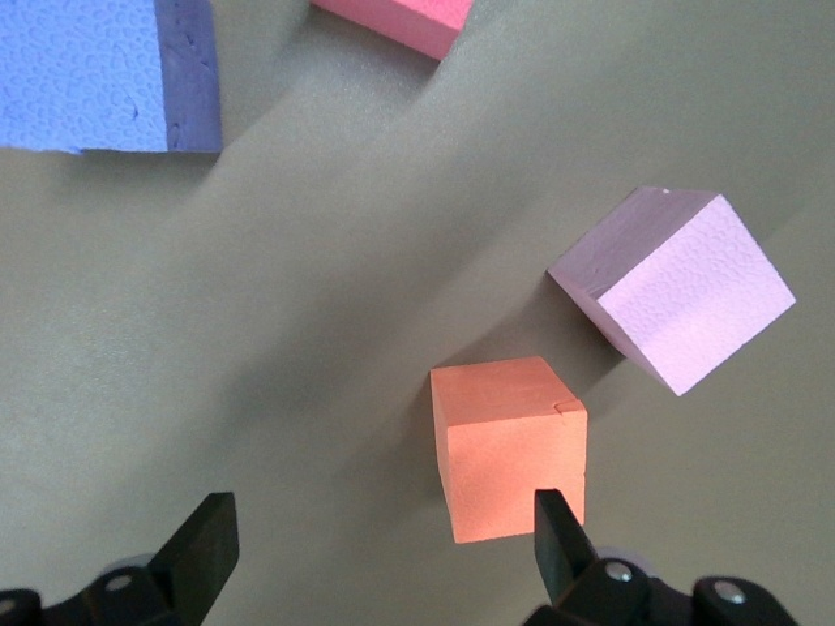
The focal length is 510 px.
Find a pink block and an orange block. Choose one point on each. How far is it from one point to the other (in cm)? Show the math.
Pink block: pixel (671, 277), depth ~ 19.2 cm
Orange block: pixel (512, 427), depth ~ 20.6 cm
Offset in the image plane ~ 8.4 cm
Depth offset = 20.6 - 19.2 = 1.4 cm
Distance = sqrt(offset in the image plane**2 + depth offset**2) = sqrt(8.4**2 + 1.4**2) = 8.5 cm
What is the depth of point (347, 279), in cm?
24.2
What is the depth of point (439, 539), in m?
0.294
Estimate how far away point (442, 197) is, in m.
0.235
